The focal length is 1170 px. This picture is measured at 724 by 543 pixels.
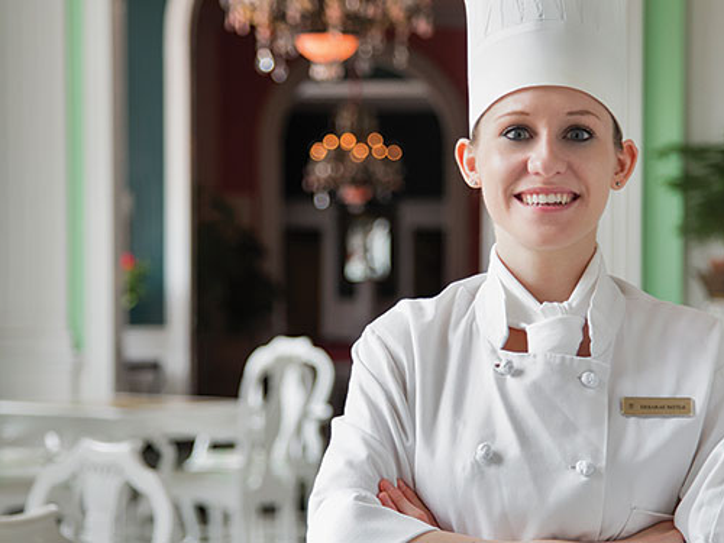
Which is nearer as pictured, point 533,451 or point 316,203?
point 533,451

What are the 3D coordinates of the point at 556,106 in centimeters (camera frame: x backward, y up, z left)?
(-128, 18, -21)

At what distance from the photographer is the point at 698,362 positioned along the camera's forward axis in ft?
4.29

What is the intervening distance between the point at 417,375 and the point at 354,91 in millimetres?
15594

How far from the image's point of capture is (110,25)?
233 inches

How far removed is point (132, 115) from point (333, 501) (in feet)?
27.2

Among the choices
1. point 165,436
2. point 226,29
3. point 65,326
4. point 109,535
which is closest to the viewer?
point 109,535

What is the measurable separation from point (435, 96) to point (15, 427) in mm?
9038

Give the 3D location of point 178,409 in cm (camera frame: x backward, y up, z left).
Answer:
(-475, -56, 74)

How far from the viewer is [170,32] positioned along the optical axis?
901 centimetres

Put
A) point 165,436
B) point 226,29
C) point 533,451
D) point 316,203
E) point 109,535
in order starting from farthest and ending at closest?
point 316,203
point 226,29
point 165,436
point 109,535
point 533,451

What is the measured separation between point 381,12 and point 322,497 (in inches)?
230

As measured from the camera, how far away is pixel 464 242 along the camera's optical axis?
1464 cm

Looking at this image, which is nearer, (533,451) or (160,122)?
(533,451)

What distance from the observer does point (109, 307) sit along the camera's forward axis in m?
5.95

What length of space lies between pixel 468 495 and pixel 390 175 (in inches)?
472

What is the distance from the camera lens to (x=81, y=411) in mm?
4596

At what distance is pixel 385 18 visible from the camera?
6.88 m

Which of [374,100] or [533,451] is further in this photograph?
[374,100]

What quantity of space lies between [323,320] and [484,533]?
1717 centimetres

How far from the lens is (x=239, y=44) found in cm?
1208

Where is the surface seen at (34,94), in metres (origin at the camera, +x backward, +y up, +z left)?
(-5.91, 0.89, 1.66)

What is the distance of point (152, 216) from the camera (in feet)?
30.5
